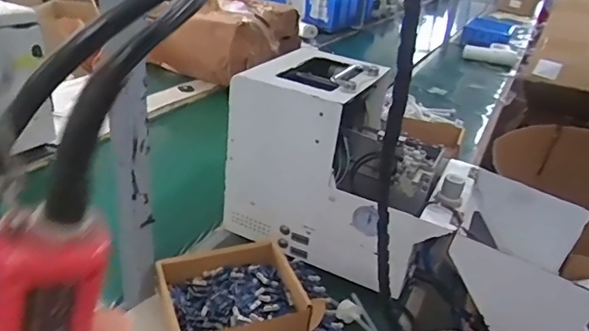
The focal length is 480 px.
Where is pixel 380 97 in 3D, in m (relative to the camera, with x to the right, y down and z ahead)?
(0.142, -0.113, 0.798)

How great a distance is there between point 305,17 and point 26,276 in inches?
84.83

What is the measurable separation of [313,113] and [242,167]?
151 millimetres

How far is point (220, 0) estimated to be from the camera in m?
1.56

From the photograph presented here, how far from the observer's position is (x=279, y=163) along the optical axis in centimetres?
69.3

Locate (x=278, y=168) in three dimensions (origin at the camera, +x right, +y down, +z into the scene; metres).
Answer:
(-0.023, 0.004, 0.698)

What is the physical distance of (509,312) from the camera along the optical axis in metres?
0.63

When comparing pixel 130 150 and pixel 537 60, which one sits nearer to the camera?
pixel 130 150

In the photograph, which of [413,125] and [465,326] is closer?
[465,326]

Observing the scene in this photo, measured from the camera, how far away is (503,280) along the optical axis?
2.026 ft

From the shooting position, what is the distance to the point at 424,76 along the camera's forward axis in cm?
172.3

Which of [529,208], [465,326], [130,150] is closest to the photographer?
[130,150]

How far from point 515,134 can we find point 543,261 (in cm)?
107.2

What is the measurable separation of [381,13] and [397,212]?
2.35 m

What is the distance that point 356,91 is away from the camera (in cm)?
67.4

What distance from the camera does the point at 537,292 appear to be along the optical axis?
1.998 feet

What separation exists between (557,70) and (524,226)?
63.16 inches

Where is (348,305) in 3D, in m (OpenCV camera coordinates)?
(0.072, 0.189, 0.655)

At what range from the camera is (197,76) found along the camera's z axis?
4.851 feet

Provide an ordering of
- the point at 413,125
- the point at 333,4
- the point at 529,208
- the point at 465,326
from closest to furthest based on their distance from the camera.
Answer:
the point at 465,326 → the point at 529,208 → the point at 413,125 → the point at 333,4

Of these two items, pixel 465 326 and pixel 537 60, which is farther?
pixel 537 60

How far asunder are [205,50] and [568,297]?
1.11m

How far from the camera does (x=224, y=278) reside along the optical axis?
0.65 meters
